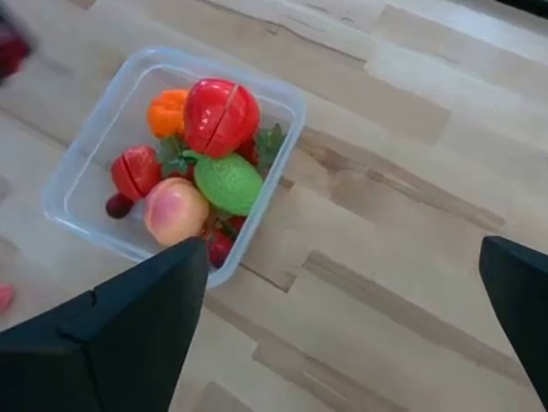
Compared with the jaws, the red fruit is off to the left.
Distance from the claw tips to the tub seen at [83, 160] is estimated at 309 millimetres.
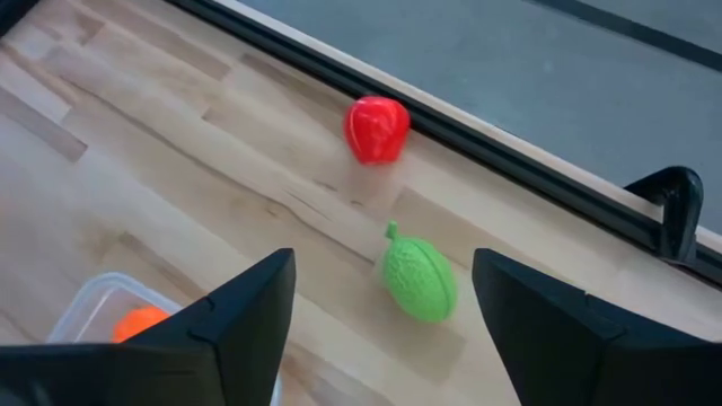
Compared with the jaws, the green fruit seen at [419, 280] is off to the right.
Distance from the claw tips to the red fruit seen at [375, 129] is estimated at 217 millimetres.
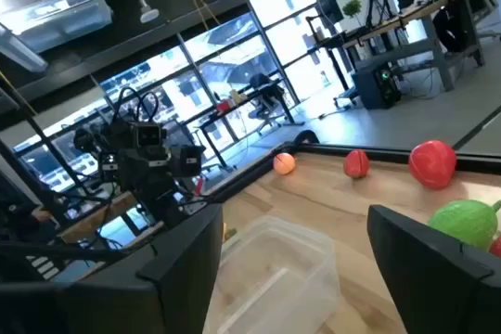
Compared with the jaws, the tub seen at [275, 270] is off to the left.
